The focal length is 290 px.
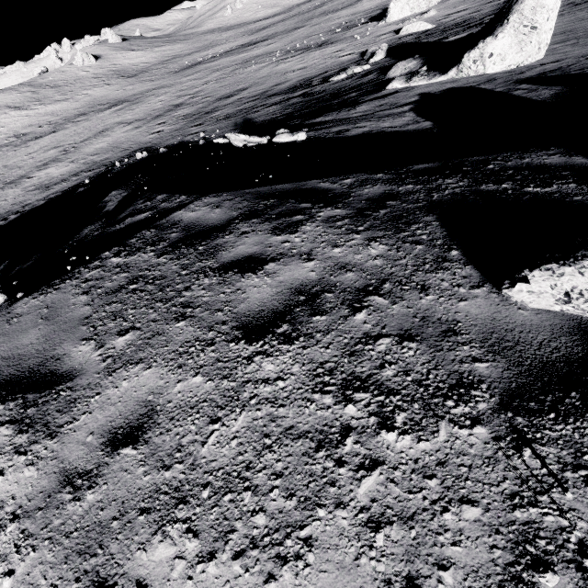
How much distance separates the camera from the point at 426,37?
24594 mm

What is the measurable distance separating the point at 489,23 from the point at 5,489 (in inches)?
872

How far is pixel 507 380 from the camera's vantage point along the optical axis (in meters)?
2.05

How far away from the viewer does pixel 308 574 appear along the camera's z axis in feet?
5.09

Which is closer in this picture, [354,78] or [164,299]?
[164,299]

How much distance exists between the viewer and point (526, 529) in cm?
153

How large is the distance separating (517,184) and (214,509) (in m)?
5.33

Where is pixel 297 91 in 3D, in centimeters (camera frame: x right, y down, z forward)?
(25, -1561, 2266)

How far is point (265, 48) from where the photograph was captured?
44.8 meters

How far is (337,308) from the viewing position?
2783mm

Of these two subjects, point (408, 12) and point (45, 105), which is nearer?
point (408, 12)

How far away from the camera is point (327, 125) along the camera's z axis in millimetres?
12086

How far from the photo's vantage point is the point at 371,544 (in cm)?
159

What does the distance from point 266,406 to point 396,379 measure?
39.0 inches

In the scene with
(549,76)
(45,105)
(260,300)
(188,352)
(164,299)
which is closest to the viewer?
(188,352)

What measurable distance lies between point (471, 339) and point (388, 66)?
2418 cm

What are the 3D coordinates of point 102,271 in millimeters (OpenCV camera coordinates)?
(-2581, -303, 3961)

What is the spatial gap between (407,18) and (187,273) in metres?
43.5

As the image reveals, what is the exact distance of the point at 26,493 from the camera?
208 centimetres

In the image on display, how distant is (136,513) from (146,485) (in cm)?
15

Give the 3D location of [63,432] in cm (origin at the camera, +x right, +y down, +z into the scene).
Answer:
(-185, 111, 236)

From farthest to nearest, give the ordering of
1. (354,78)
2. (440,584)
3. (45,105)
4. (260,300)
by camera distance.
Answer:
(45,105) > (354,78) > (260,300) > (440,584)

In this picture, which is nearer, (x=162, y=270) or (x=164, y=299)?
(x=164, y=299)
